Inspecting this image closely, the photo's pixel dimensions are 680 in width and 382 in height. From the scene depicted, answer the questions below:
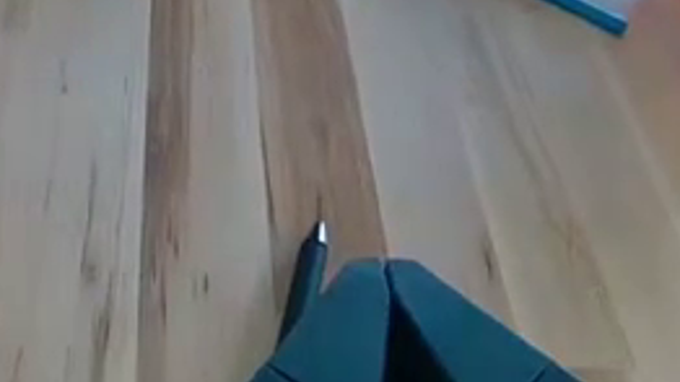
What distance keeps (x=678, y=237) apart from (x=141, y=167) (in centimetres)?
21.9

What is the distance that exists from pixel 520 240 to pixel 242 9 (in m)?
0.152

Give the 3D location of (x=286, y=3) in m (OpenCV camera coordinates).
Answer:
(-0.024, -0.084, 0.374)

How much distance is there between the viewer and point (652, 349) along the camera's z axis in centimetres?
31.1

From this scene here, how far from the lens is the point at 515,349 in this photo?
0.080 m

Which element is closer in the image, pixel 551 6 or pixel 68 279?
pixel 68 279

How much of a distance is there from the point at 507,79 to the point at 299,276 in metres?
0.161

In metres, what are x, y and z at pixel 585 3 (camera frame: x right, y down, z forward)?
(0.126, -0.097, 0.436)

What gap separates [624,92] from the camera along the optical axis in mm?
408

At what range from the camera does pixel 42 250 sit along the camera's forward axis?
0.260 m

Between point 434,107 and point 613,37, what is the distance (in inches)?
5.29

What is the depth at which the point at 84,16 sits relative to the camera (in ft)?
1.085

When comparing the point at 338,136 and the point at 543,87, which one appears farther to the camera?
the point at 543,87

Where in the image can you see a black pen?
(307, 276)

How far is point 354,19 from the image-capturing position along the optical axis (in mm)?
381

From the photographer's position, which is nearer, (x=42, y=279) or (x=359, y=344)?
(x=359, y=344)

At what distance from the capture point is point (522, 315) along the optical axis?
0.302 m

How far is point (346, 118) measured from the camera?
339mm
